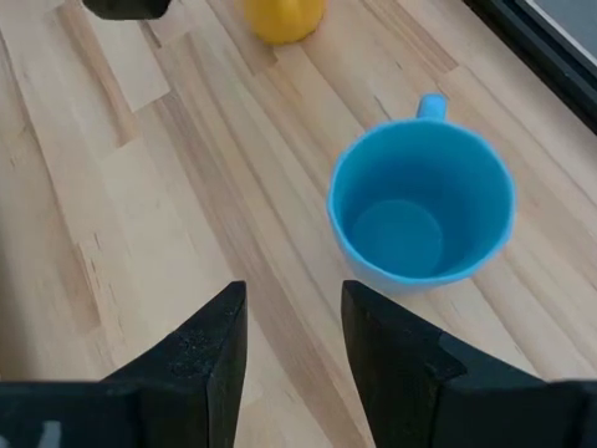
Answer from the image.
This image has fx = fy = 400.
| lateral correction for the blue mug at (422, 188) | Right |
| offset from gripper axis to the handle at (433, 100) | 8.8 cm right / 4.3 cm up |
| the orange-yellow mug at (284, 19) range from camera | 31.6 cm |
| the handle at (433, 100) forward offset from the gripper tips along the gripper's axis | 14.7 cm |
| fingertips to the blue mug at (422, 188) along approach axis | 16.2 cm |
